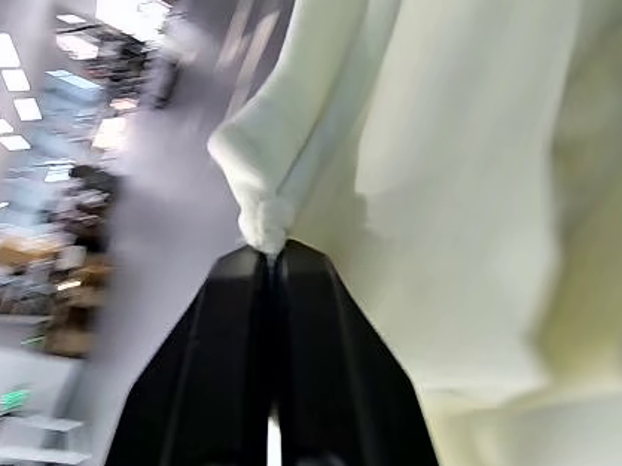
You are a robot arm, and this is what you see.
Operator: In this image, which is closer: the surface at (310, 29) or the surface at (598, 142)?
Robot: surface at (310, 29)
Operator: Between the surface at (590, 218) and the surface at (319, 295), which is nearer the lens?
Robot: surface at (319, 295)
Operator: Which one is more distant from the lens: the surface at (287, 203) or the surface at (383, 347)?
Robot: surface at (287, 203)
Operator: Roughly how far is the surface at (287, 203) from the surface at (287, 262) in the actual scene? Answer in centimetres. No need to be exact. Leave out the unit.
Robot: 2
